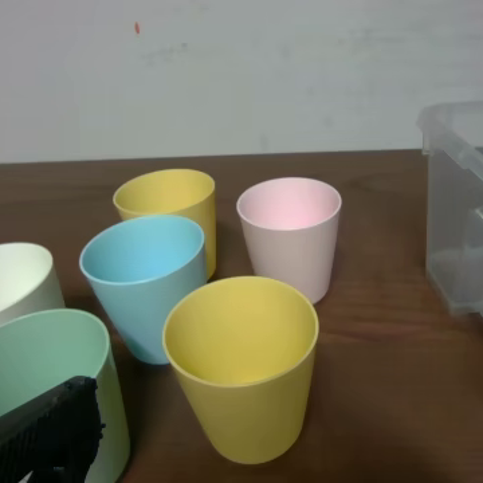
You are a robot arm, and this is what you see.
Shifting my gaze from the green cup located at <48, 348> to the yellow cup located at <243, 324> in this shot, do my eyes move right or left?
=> Right.
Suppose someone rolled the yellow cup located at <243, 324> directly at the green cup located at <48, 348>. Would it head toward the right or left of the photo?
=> Left.
